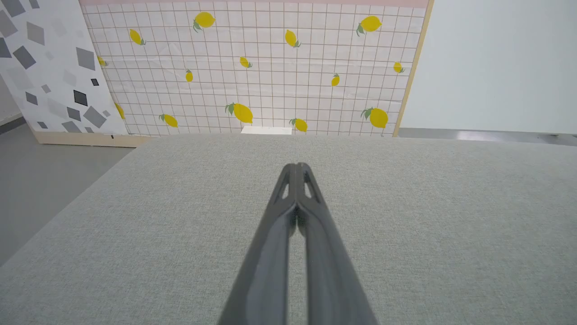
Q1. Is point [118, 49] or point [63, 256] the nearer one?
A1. point [63, 256]

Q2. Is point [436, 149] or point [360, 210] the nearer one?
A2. point [360, 210]

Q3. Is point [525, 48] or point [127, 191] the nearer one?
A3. point [127, 191]

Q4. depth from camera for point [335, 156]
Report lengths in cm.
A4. 38.2

